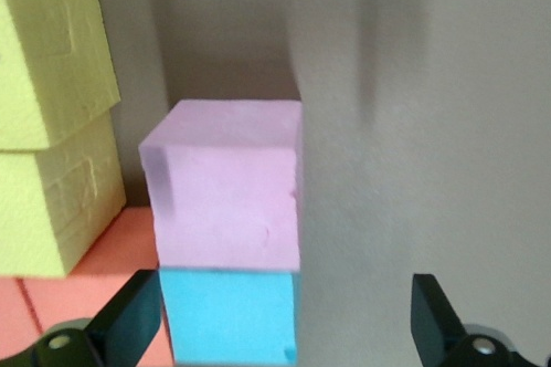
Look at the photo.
As seen in the frame, should the small matte pink foam cube at pixel (229,191) be carried up or down to reach the light blue foam cube at pixel (231,315)?
Answer: down
Going sideways, which direction moves the gripper toward the small matte pink foam cube at pixel (229,191): right or left?
Answer: left
From the camera's view, does the light blue foam cube at pixel (231,315) sit left or right of the gripper?
Answer: left
